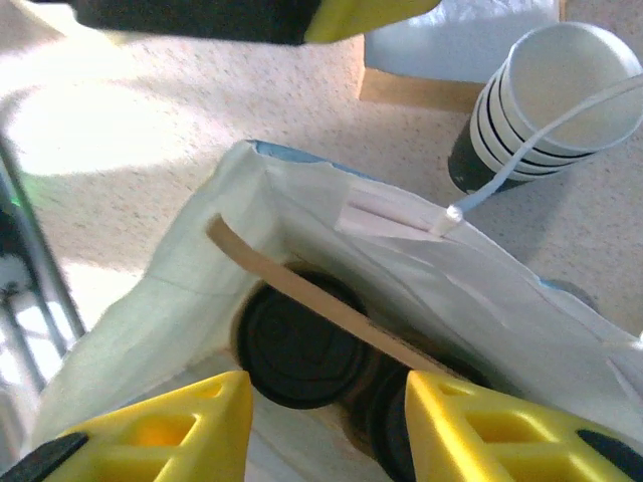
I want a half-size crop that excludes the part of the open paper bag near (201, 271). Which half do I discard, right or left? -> Left.
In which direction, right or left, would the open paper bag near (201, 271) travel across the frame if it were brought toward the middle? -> Right.
